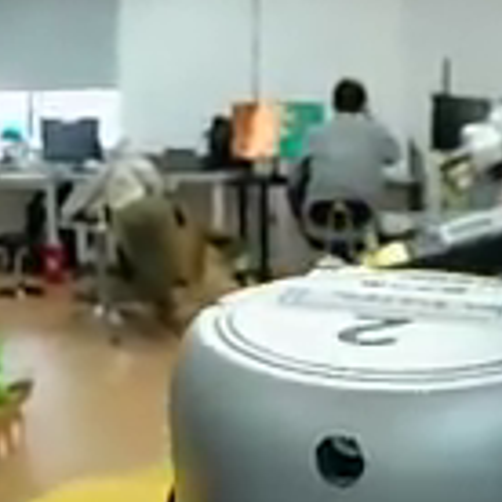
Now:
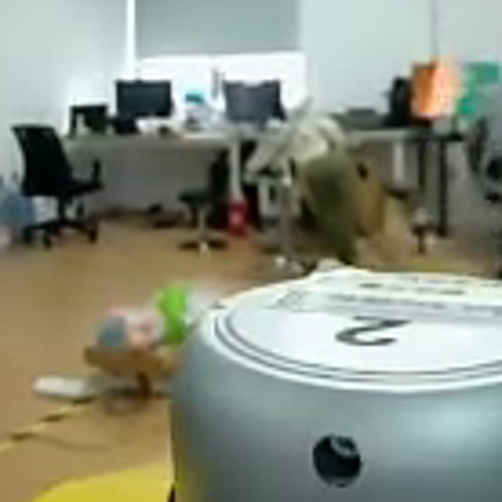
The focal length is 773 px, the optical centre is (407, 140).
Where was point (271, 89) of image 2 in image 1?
[88, 127]
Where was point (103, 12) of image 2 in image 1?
out of view
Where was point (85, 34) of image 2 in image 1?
out of view
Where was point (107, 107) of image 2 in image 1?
out of view
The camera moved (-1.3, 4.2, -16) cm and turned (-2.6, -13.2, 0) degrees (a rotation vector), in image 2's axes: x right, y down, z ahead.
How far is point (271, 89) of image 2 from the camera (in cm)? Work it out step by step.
Same point in image 1: (88, 127)
Lens distortion: too large to triangulate
Estimated depth: about 551.4 cm
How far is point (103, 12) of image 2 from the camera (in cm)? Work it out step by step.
Same point in image 1: out of view, so can't triangulate
Estimated depth: about 576.7 cm
